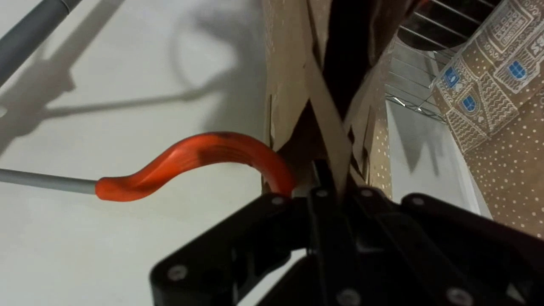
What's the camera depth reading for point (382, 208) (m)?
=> 0.118 m
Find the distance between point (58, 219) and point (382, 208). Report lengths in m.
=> 0.442 m
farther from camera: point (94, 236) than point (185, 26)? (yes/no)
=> no
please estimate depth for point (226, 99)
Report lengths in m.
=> 0.660 m
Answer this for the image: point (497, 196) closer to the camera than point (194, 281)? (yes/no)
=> no
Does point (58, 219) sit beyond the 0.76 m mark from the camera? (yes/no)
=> no
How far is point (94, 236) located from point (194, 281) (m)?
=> 0.413 m
